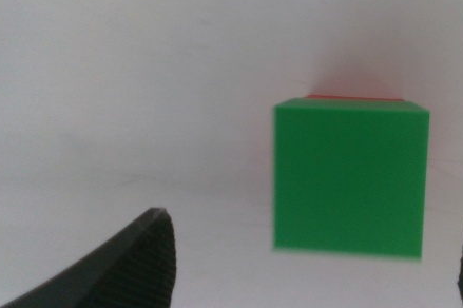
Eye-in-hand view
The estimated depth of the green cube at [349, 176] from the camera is 0.142 meters.
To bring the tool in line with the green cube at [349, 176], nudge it right.
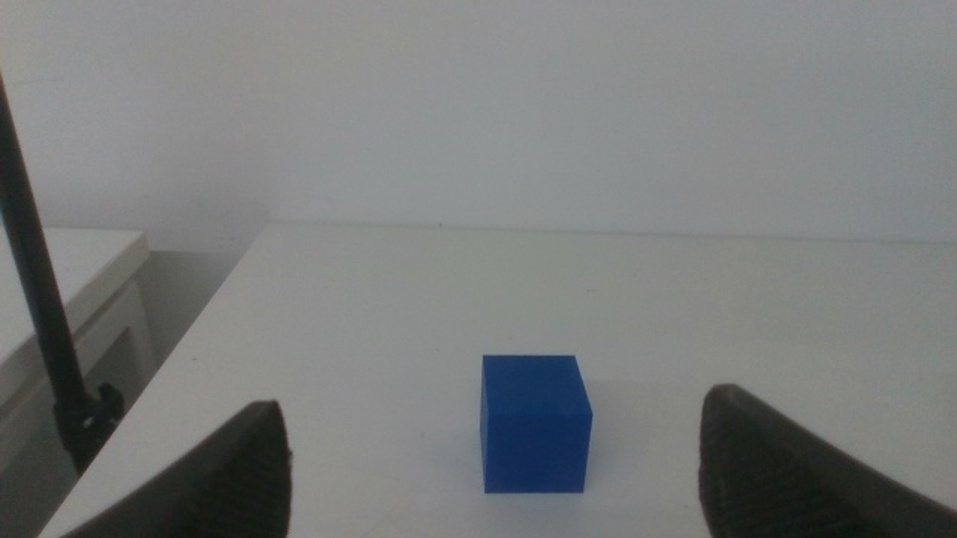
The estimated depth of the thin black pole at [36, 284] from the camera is 0.438 meters.
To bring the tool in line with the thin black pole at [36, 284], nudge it left.
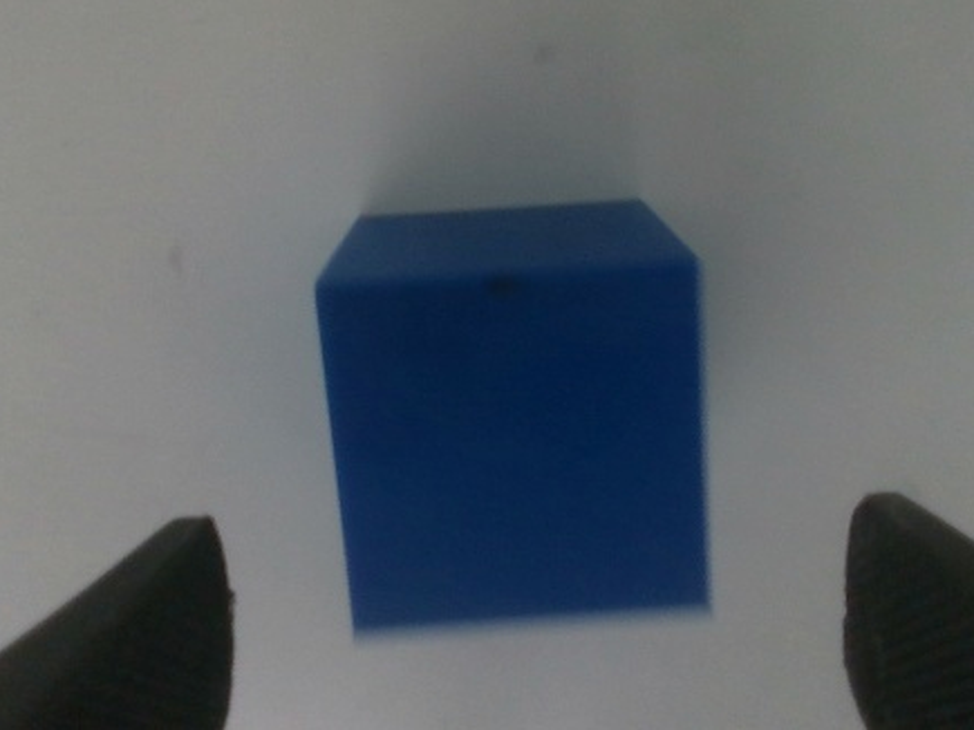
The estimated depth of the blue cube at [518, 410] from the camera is 0.134 meters.
